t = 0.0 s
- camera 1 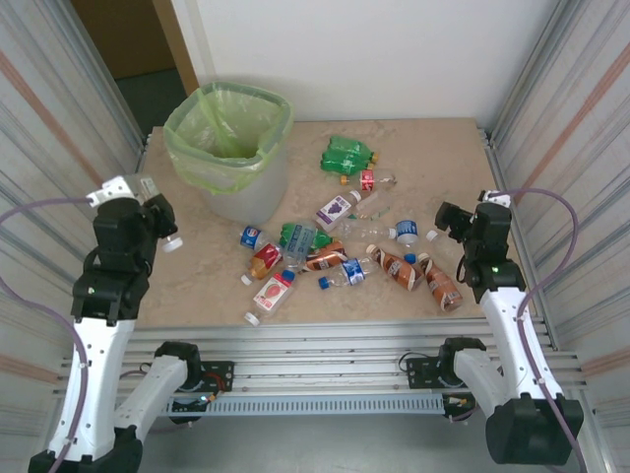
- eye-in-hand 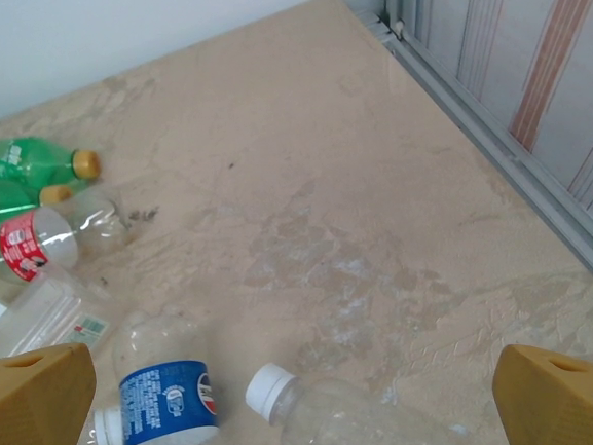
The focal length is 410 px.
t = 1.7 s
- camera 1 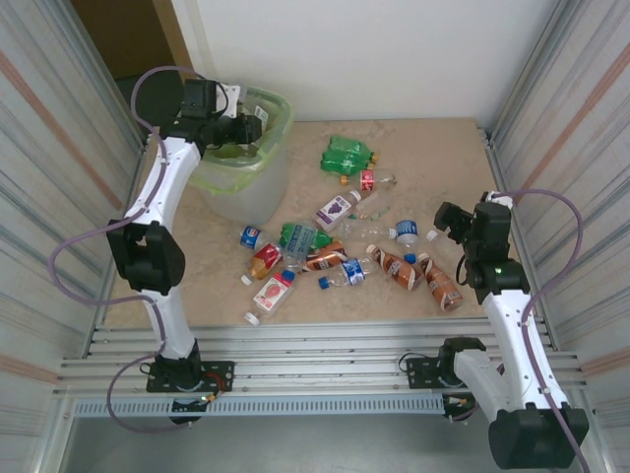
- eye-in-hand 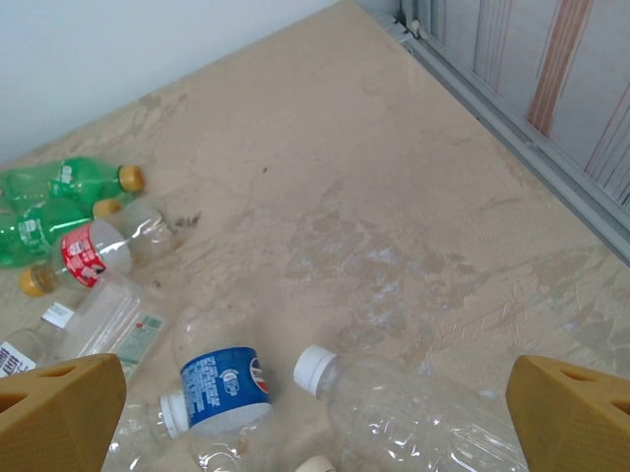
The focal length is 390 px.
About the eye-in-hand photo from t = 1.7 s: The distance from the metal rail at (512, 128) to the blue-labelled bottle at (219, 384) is 39.9 centimeters.
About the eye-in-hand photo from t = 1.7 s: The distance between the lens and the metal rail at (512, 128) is 43.0 centimeters.
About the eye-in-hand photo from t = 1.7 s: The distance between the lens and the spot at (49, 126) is 57.0 centimeters.
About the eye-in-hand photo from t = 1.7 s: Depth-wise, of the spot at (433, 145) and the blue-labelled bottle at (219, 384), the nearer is the blue-labelled bottle at (219, 384).
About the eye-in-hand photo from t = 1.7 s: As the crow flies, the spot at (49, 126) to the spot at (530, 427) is 68.4 centimeters.
